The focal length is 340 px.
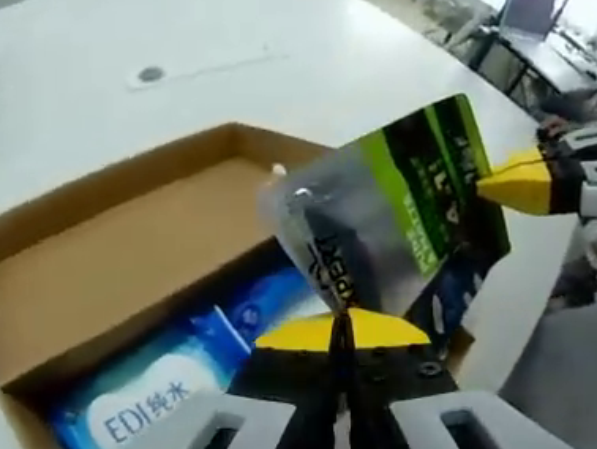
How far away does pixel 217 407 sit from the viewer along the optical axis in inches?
2.41

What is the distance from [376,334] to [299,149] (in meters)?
0.214

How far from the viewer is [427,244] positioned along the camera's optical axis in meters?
0.153

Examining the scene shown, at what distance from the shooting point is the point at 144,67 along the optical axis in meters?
0.440

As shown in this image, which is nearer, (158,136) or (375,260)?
(375,260)

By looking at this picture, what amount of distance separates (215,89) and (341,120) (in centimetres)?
19.0

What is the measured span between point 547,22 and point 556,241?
32.72 inches

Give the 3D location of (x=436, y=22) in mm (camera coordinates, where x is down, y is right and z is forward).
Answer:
(-1515, 1035, 2040)

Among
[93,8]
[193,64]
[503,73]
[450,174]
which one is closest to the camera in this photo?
[450,174]

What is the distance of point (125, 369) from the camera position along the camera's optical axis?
0.195m

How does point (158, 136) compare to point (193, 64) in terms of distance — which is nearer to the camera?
point (158, 136)

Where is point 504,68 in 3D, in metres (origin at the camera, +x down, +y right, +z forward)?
(-1.003, 1.373, 1.736)

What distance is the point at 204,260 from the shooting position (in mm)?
222

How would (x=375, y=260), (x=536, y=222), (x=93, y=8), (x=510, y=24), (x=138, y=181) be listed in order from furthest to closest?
(x=510, y=24) → (x=93, y=8) → (x=536, y=222) → (x=138, y=181) → (x=375, y=260)

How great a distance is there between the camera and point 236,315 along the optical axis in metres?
0.233

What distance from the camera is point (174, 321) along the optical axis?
21.4cm

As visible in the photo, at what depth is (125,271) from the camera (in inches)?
8.52

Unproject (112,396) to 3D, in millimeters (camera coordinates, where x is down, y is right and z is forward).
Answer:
(125, -132, 185)

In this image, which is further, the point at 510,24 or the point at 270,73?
the point at 510,24

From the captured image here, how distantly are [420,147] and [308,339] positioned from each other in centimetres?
11.1

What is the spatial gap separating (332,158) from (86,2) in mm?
820

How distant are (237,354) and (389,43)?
714 millimetres

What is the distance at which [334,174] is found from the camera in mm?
130
